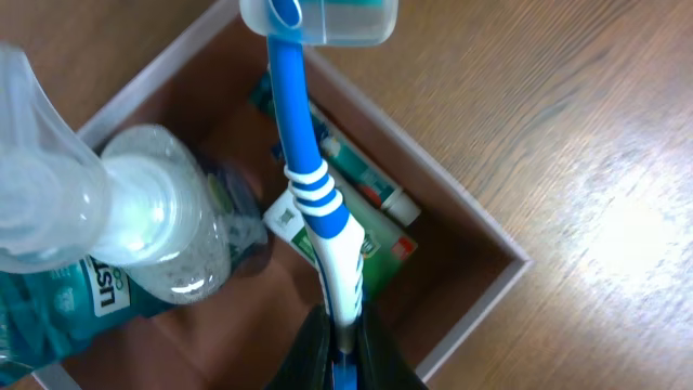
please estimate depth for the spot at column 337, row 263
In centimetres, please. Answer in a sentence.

The spot at column 337, row 263 appears at a camera distance of 7.9 cm.

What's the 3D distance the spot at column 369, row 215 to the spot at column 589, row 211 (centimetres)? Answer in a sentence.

The estimated distance from the spot at column 589, row 211 to the spot at column 369, row 215 is 16.1 cm.

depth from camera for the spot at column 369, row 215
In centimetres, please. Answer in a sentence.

The depth of the spot at column 369, row 215 is 22.3 cm.

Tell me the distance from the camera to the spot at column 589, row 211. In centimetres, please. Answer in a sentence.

The spot at column 589, row 211 lies at roughly 24.9 cm from the camera.

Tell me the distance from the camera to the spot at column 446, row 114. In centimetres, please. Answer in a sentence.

From where the picture was taken, the spot at column 446, row 114 is about 25.8 cm away.

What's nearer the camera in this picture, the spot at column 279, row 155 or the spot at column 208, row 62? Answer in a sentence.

For the spot at column 279, row 155 versus the spot at column 208, row 62, closer to the camera is the spot at column 208, row 62.

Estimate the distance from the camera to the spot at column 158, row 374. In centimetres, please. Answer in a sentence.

In this image, the depth of the spot at column 158, row 374 is roughly 20.9 cm.

